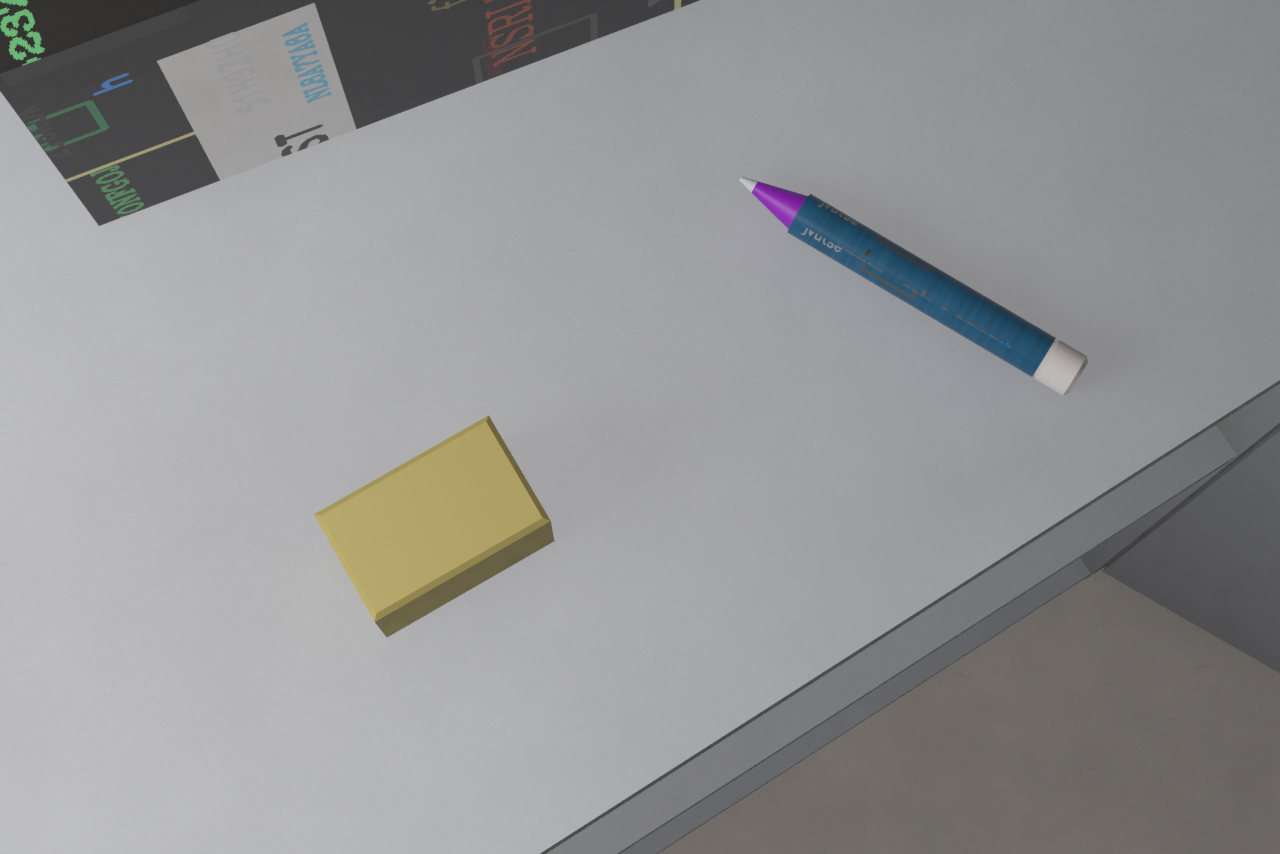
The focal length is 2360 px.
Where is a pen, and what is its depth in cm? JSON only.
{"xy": [924, 286], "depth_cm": 55.3}
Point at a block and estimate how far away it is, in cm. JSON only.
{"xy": [436, 526], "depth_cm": 52.1}
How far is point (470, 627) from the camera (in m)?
0.546
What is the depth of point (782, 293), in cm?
56.3
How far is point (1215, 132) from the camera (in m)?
0.573
